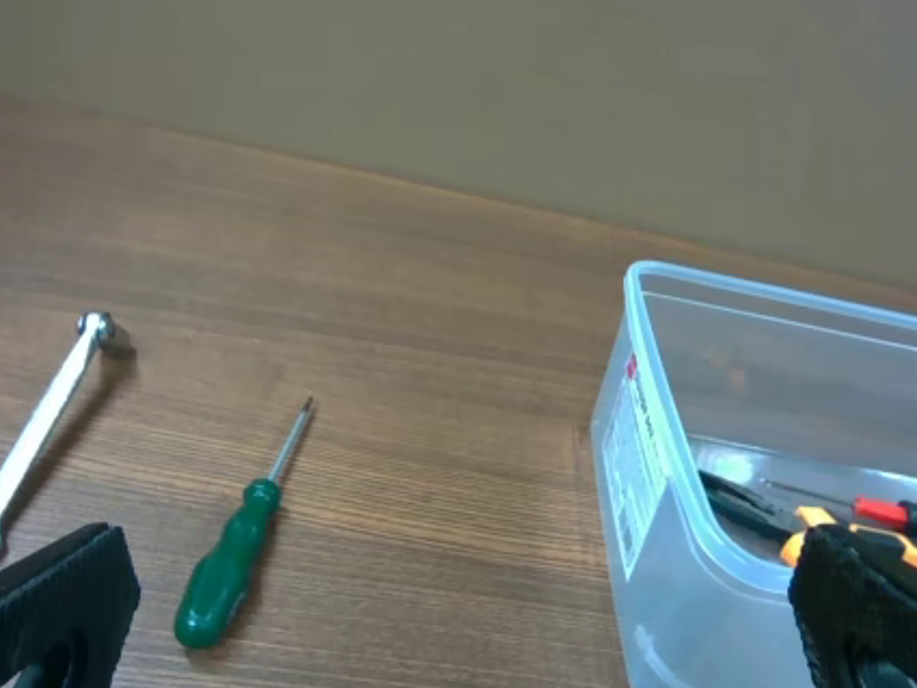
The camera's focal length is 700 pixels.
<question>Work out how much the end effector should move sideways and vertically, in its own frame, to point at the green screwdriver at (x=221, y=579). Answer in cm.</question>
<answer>The gripper should go 8.8cm to the left and 12.4cm down.</answer>
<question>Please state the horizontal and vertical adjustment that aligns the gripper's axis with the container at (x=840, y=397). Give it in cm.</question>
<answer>The alignment correction needed for the container at (x=840, y=397) in the tool frame is 19.9cm to the right and 13.4cm down.</answer>
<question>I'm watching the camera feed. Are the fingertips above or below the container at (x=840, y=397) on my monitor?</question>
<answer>The fingertips appear below the container at (x=840, y=397) in the image.</answer>
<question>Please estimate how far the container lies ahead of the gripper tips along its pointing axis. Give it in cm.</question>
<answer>24.5cm ahead.</answer>
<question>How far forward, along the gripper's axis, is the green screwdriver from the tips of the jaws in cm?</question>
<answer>Something like 11.1cm.</answer>
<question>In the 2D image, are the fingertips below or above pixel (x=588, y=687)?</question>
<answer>The fingertips appear above pixel (x=588, y=687) in the 2D image.</answer>
